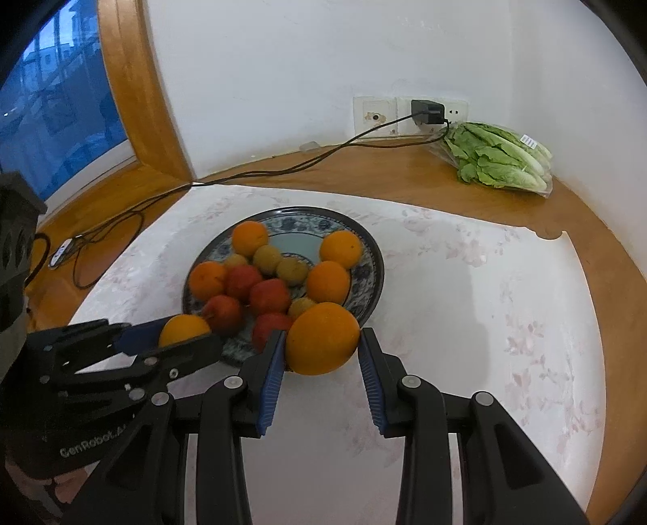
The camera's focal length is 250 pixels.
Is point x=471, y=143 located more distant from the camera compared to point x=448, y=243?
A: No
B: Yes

B

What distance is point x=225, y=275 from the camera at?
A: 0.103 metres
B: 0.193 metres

B

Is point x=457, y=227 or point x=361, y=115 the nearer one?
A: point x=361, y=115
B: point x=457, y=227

B

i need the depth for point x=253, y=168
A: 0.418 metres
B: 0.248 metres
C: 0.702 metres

A

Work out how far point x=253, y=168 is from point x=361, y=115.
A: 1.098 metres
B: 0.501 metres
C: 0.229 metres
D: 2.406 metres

C

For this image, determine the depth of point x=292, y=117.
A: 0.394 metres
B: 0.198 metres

A

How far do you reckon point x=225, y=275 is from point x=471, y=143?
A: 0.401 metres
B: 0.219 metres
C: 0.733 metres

A

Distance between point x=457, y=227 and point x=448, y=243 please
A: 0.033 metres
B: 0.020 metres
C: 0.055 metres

A

